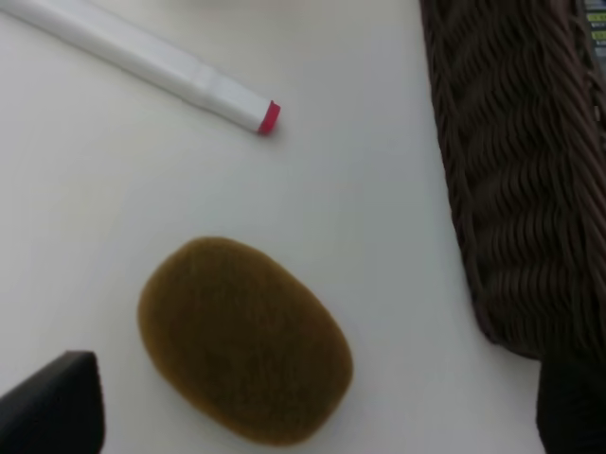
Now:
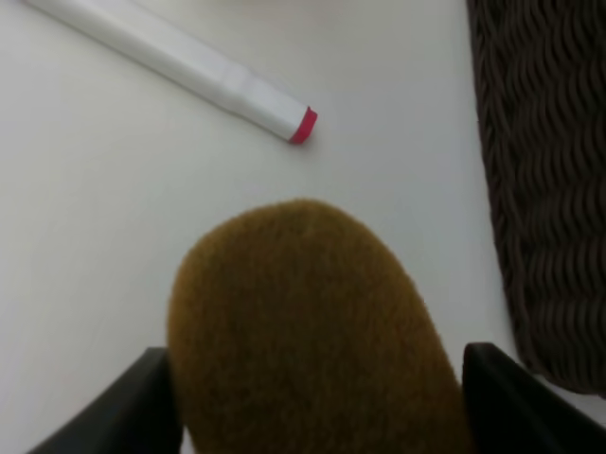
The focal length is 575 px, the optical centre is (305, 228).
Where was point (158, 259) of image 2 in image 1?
[139, 244]
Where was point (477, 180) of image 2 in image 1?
[434, 163]
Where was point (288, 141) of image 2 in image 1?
[255, 132]
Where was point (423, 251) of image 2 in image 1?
[385, 230]
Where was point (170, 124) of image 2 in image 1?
[145, 121]
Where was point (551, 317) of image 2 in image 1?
[499, 284]
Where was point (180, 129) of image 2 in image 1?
[154, 125]
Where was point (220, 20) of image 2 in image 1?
[188, 24]
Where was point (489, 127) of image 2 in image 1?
[443, 114]
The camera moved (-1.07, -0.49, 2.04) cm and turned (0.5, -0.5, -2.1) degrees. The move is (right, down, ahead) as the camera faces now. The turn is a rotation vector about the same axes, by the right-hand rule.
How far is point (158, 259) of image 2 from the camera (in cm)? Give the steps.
Match in image 1: (139, 244)
Lens distortion: small
With the camera's turn undone = (139, 244) rotated by (-0.5, 0.5, 2.1) degrees = (144, 243)
Disparity in y = 243 − 259 = -16 px
Pixels from centre = 243 − 228 = 15 px
Depth = (focal length × move down − pixels from centre × move ahead) ÷ disparity = (575 × (-0.49) − 15 × 2.04) ÷ (-16) = (-281.75 − 30.6) ÷ (-16) = -312.35 ÷ (-16) = 19.5 cm
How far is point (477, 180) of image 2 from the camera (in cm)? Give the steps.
Match in image 1: (434, 163)
Lens distortion: small
With the camera's turn undone = (434, 163) rotated by (-0.5, 0.5, 2.1) degrees = (441, 173)
Disparity in x = 441 − 477 = -36 px
Pixels from centre = 441 − 305 = 136 px
Depth = (focal length × move right − pixels from centre × move ahead) ÷ disparity = (575 × (-1.07) − 136 × 2.04) ÷ (-36) = (-615.25 − 277.44) ÷ (-36) = -892.69 ÷ (-36) = 24.8 cm
